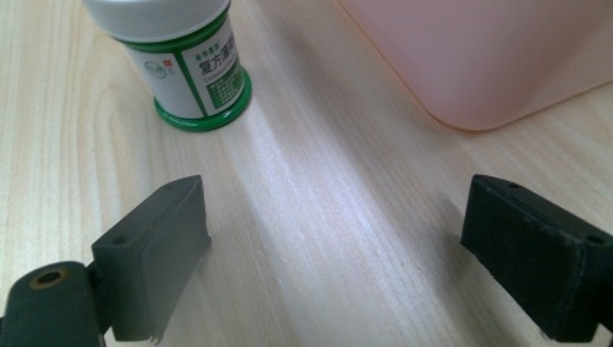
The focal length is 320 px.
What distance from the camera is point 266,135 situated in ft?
0.395

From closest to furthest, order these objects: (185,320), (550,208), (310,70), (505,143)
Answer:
(550,208), (185,320), (505,143), (310,70)

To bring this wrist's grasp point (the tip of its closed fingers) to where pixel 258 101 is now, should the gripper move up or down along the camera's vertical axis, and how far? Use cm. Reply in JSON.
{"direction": "up", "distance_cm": 3.6}

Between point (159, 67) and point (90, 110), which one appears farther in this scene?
point (90, 110)

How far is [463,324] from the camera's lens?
0.088 m

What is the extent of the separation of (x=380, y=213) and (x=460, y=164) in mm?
36

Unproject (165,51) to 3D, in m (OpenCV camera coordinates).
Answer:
(-0.040, -0.035, 0.090)

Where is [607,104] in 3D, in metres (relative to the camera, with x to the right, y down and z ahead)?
(0.118, -0.027, 0.122)

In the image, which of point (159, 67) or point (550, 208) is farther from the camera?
point (159, 67)

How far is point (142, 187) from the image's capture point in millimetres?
111

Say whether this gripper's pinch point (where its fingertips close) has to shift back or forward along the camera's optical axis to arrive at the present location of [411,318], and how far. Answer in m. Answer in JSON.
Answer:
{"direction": "back", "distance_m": 0.024}

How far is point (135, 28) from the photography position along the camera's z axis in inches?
3.19

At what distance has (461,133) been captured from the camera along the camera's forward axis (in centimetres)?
11.8

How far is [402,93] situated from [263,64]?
0.061 metres

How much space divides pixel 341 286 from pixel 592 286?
2.23 inches

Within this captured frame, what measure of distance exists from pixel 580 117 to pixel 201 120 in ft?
0.476

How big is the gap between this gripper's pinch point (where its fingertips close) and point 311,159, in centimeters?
1.4

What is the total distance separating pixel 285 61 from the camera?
0.139 meters

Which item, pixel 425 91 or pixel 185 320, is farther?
pixel 425 91

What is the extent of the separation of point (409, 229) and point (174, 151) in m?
0.089

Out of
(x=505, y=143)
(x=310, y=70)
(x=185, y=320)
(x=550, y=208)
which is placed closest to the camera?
(x=550, y=208)

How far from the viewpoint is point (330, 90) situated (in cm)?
13.1

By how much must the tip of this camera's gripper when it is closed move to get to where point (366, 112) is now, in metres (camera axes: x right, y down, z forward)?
(0.015, -0.031, 0.012)

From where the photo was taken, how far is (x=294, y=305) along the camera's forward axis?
0.299 ft

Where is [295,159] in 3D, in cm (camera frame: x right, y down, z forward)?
(-0.4, -0.5, 11.5)

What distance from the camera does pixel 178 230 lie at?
7.1 centimetres
